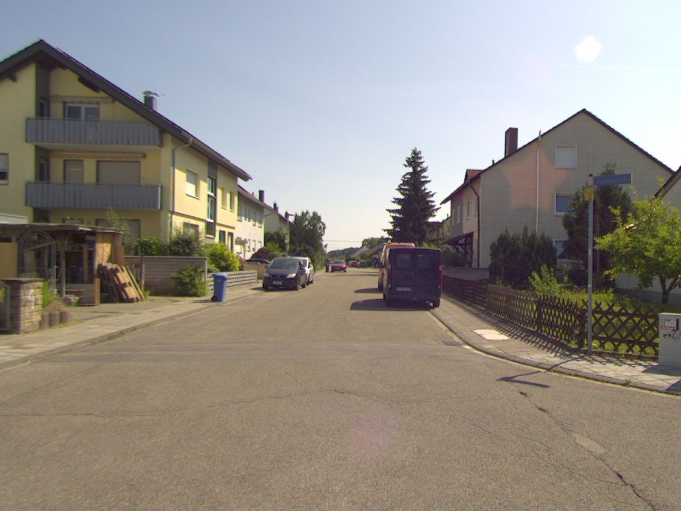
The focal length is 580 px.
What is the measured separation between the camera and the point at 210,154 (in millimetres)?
32731

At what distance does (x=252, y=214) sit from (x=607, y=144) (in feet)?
114

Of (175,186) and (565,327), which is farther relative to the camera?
(175,186)

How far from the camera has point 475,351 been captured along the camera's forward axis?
31.3 feet

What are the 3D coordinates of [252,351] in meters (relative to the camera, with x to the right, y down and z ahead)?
(-1.37, 1.47, 9.40)

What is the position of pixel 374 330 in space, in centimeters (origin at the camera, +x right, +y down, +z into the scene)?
(74, 152, 1224)

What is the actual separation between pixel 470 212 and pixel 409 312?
2226cm

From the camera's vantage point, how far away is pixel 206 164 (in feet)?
112

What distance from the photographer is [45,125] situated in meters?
28.1

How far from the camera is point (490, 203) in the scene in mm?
32836

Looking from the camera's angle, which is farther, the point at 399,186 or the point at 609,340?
the point at 399,186

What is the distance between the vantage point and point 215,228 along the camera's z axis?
36.5 meters

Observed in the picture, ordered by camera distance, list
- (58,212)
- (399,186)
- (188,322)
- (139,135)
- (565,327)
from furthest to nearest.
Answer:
(399,186) > (58,212) > (139,135) > (188,322) > (565,327)

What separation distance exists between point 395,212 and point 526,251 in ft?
137

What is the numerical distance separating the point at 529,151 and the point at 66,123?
2377 cm

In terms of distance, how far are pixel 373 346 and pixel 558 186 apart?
26255 millimetres

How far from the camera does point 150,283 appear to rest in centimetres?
2392

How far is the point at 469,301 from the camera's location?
63.9ft

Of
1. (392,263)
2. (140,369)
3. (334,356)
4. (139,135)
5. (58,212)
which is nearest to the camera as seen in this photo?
(140,369)

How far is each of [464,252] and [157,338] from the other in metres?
25.5

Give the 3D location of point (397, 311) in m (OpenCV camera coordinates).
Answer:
(1.71, 1.57, 16.85)

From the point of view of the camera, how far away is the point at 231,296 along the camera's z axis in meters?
23.4

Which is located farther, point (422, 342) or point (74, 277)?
point (74, 277)
